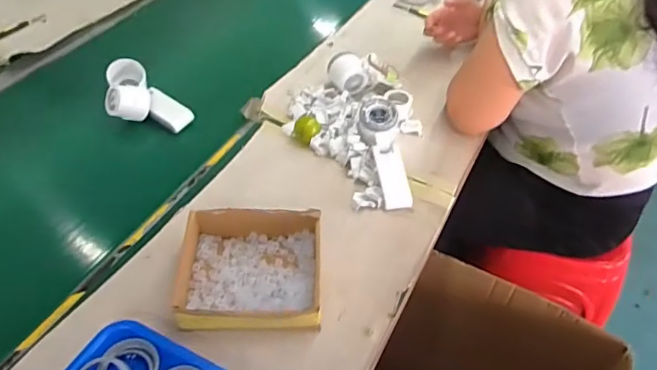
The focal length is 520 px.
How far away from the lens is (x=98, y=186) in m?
1.016

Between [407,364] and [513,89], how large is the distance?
0.827 metres

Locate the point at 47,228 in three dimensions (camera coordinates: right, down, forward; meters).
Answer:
(-0.502, 0.077, 0.927)

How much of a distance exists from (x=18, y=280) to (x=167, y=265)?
0.424 m

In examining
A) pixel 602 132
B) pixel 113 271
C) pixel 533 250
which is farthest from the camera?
pixel 533 250

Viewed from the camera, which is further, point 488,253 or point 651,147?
point 488,253

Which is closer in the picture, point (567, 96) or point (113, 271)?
point (113, 271)

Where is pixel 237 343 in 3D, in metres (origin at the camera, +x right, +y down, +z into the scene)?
(-0.103, 0.180, 0.589)

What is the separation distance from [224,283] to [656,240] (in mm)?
1904

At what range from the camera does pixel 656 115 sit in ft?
2.500

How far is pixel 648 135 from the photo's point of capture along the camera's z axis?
784mm

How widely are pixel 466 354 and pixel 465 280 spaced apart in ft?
1.201

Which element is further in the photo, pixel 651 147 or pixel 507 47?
pixel 651 147

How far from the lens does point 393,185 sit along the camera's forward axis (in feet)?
2.435

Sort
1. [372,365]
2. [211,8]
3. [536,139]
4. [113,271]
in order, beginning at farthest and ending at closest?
1. [211,8]
2. [536,139]
3. [113,271]
4. [372,365]

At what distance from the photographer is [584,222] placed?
990 millimetres

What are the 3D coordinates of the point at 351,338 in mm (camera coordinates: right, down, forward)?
(26, 175, 589)

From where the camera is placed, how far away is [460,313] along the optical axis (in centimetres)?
98.4

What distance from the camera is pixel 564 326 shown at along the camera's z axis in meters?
0.884

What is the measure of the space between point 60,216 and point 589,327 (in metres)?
0.968

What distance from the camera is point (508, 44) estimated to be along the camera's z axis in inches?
28.18

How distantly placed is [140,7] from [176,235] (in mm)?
678

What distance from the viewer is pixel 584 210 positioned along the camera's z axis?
0.989m
